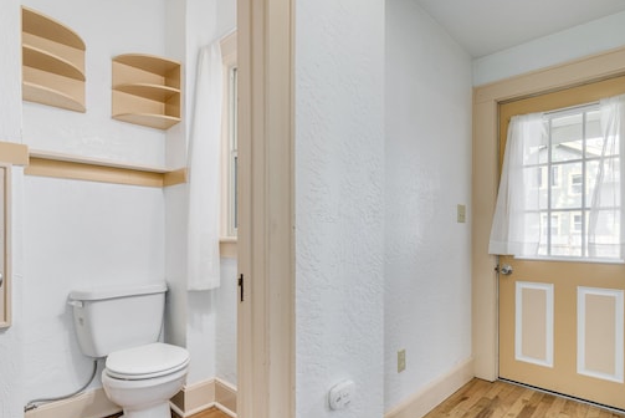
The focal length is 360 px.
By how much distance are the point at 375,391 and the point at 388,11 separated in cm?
184

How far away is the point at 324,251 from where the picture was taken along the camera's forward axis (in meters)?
1.27

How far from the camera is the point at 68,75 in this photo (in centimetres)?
204

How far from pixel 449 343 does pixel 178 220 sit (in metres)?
1.88

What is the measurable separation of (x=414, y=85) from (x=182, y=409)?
7.49ft

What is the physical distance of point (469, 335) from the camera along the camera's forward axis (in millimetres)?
2459

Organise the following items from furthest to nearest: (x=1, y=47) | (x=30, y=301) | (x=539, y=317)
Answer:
(x=539, y=317), (x=30, y=301), (x=1, y=47)

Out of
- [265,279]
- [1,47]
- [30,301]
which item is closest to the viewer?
[265,279]

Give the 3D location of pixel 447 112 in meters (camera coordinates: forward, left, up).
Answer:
(2.31, -0.88, 0.62)

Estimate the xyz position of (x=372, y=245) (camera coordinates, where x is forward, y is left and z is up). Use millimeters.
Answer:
(1473, -250, -153)

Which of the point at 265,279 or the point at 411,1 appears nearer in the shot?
the point at 265,279

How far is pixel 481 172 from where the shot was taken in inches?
98.3

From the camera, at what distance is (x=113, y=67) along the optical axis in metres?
2.23

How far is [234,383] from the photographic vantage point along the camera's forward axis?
2.09 m

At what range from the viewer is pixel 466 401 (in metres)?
2.15

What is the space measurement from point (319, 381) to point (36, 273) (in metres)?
1.62

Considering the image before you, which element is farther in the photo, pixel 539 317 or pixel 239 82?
pixel 539 317

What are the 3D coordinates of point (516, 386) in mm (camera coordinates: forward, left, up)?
(2319, -1377, -1193)

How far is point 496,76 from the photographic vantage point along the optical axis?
248 centimetres

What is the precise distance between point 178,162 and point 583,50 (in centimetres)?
254

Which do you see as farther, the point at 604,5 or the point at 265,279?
the point at 604,5

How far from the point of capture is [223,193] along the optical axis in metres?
2.29

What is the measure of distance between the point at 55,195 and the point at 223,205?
0.86 metres
